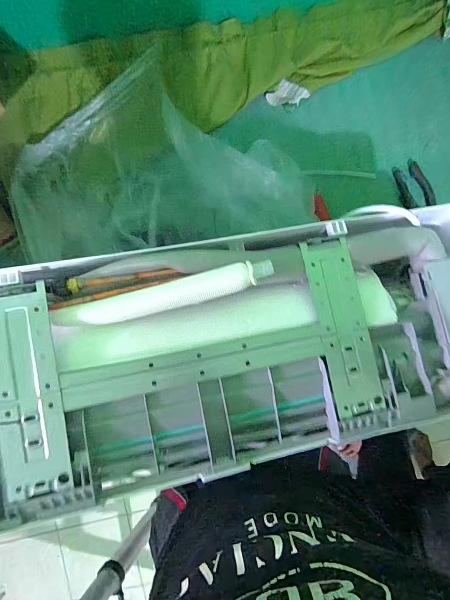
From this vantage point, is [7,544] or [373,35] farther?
[7,544]

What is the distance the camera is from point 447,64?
77.5 centimetres

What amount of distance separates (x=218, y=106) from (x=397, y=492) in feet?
3.118

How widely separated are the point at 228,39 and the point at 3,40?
17.72 inches

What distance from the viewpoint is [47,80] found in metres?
0.699

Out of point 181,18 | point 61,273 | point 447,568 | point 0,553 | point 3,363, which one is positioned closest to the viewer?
point 3,363

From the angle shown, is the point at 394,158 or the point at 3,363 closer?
the point at 3,363

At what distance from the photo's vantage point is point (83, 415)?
1.162 feet

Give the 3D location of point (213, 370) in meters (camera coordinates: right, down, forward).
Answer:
(-0.014, 0.080, 0.378)

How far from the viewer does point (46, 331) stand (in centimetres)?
35.1

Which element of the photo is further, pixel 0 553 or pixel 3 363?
pixel 0 553

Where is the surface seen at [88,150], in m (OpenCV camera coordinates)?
(-0.291, -0.319, 0.705)

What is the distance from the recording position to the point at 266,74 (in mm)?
736

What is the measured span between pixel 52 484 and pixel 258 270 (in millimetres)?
308

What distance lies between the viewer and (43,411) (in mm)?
342

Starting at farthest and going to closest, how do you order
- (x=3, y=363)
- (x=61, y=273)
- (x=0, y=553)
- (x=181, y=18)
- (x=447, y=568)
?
(x=0, y=553), (x=181, y=18), (x=447, y=568), (x=61, y=273), (x=3, y=363)

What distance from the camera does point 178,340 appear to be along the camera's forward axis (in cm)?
37.6

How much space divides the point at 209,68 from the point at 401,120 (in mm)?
459

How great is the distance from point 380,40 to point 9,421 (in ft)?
3.277

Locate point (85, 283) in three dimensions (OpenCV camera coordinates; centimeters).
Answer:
(-15.8, -1.9, 37.6)

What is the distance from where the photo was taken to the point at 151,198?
688mm

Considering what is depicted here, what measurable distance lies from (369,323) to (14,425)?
0.413 m

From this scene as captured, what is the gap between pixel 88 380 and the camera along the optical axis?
1.169 ft
